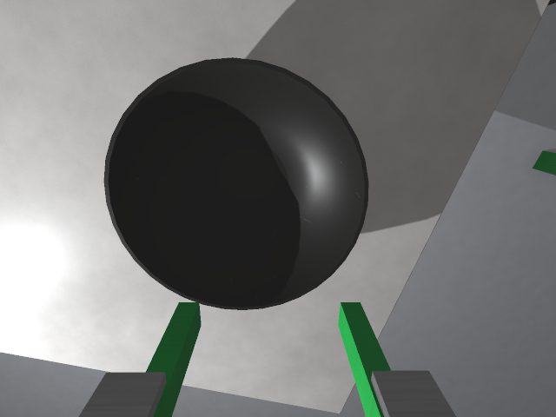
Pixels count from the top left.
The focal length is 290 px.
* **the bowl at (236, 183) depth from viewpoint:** 264 millimeters
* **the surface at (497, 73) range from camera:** 240 millimeters
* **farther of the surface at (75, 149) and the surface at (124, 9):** the surface at (75, 149)
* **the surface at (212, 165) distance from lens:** 258 millimeters
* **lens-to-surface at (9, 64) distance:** 231 millimeters
